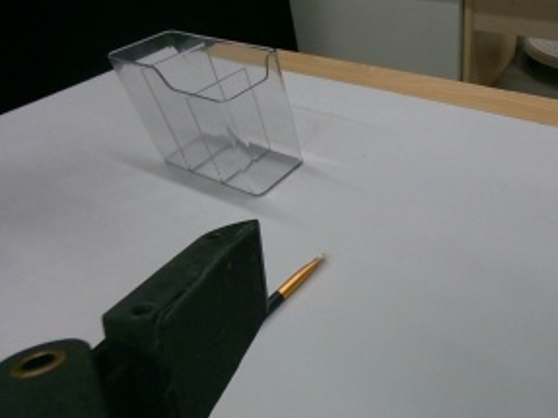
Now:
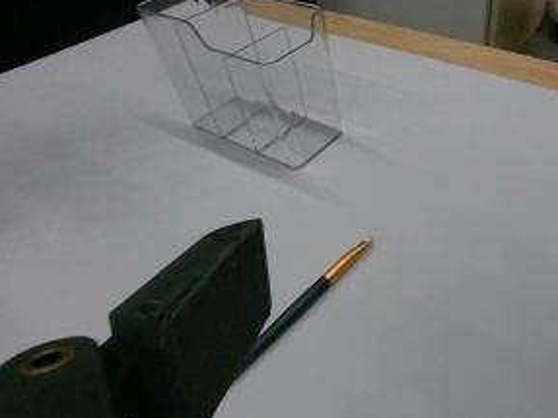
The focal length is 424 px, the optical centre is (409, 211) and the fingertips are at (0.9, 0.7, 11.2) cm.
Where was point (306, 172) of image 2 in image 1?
[267, 198]
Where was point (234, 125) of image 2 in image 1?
[201, 159]
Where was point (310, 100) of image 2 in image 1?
[272, 133]
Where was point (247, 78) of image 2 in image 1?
[209, 115]
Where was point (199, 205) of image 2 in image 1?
[166, 232]
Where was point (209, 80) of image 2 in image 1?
[175, 119]
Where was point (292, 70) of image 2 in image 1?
[254, 107]
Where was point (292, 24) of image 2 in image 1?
[253, 65]
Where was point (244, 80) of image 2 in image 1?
[206, 117]
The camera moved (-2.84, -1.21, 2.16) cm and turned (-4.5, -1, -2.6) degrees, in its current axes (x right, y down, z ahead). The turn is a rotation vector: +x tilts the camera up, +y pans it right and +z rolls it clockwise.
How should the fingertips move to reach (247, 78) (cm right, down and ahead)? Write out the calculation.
Match in image 1: (209, 115)
Lens distortion: small
With the camera's turn undone = (209, 115) rotated by (4.5, 1, 2.6) degrees = (219, 71)
Shift in x = 219 − 247 = -28 px
Pixels from centre = 219 − 409 = -190 px
Depth = (focal length × move right − pixels from centre × move ahead) / shift = (424 × (-2.84) − (-190) × 2.16) / (-28) = (-1204.16 − (-410.4)) / (-28) = -793.76 / (-28) = 28.3 cm
Right of the camera = (x − centre x) × depth / focal length = (247 − 409) × 28.3 / 424 = -10.8 cm
Down from the camera = (y − centre y) × depth / focal length = (78 − 211) × 28.3 / 424 = -8.9 cm
Offset = (right, down, depth) − fingertips = (-10.8, -8.9, 28.3) − (0.9, 0.7, 11.2) = (-11.7, -9.6, 17.1) cm
If I closed now, would that point be between the fingertips? no
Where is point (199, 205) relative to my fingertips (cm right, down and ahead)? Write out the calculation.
Match in image 1: (166, 232)
Lens distortion: small
With the camera's turn undone = (166, 232) rotated by (4.5, 1, 2.6) degrees = (176, 188)
Shift in x = 176 − 199 = -23 px
Pixels from centre = 176 − 409 = -233 px
Depth = (focal length × move right − pixels from centre × move ahead) / shift = (424 × (-2.84) − (-233) × 2.16) / (-23) = (-1204.16 − (-503.28)) / (-23) = -700.88 / (-23) = 30.5 cm
Right of the camera = (x − centre x) × depth / focal length = (199 − 409) × 30.5 / 424 = -15.1 cm
Down from the camera = (y − centre y) × depth / focal length = (205 − 211) × 30.5 / 424 = -0.4 cm
Offset = (right, down, depth) − fingertips = (-15.1, -0.4, 30.5) − (0.9, 0.7, 11.2) = (-16.0, -1.1, 19.3) cm
If I closed now, would that point be between the fingertips? no
